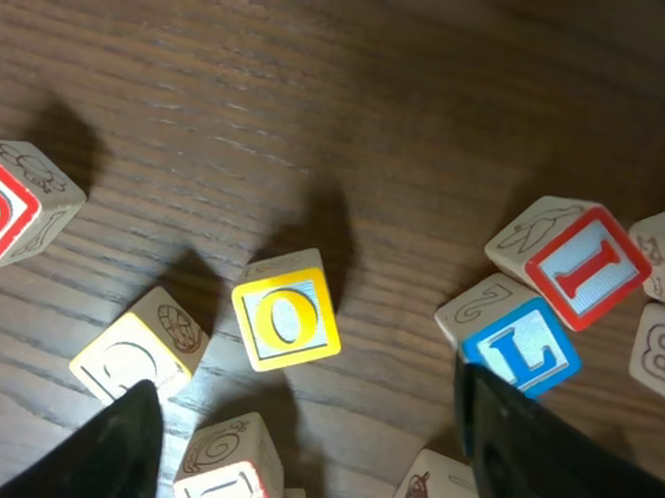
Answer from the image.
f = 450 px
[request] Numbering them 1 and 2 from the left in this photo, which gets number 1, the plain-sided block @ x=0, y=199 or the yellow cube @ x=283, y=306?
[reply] The plain-sided block.
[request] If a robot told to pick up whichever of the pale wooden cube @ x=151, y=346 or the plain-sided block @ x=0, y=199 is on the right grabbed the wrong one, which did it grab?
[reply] The plain-sided block.
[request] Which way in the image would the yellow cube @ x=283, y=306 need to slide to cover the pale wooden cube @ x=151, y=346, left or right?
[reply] Left.
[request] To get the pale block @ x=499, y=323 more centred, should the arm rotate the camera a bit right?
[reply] Yes.
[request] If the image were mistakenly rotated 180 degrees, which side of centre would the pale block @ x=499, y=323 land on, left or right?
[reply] Left.
